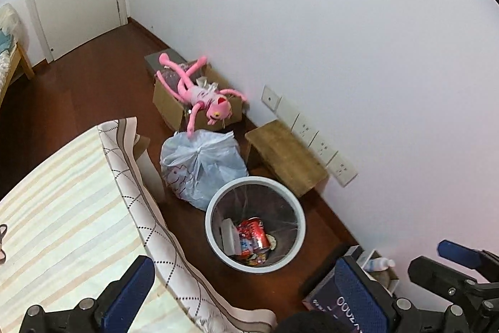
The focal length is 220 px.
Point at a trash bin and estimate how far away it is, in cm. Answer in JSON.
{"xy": [246, 198], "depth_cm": 64.0}
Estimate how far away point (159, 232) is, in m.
0.351
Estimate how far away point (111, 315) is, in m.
0.062
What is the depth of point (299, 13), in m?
0.429
